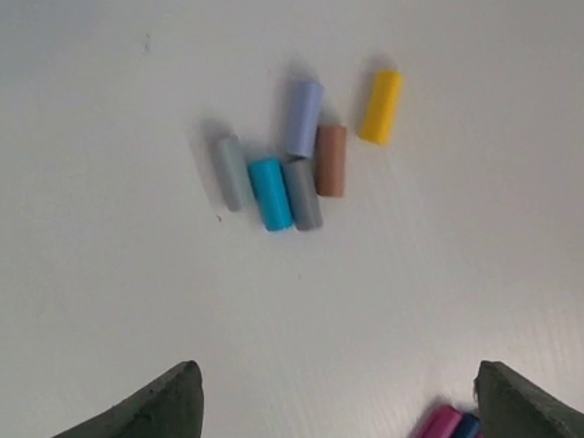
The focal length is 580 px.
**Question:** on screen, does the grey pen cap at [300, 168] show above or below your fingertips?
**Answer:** The grey pen cap at [300, 168] appears above the fingertips in the picture.

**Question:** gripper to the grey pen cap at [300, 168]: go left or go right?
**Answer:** Hmm, left.

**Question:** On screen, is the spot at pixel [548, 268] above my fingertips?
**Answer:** Yes.

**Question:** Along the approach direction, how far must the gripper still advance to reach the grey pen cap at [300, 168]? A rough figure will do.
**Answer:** The grey pen cap at [300, 168]: 12 centimeters.

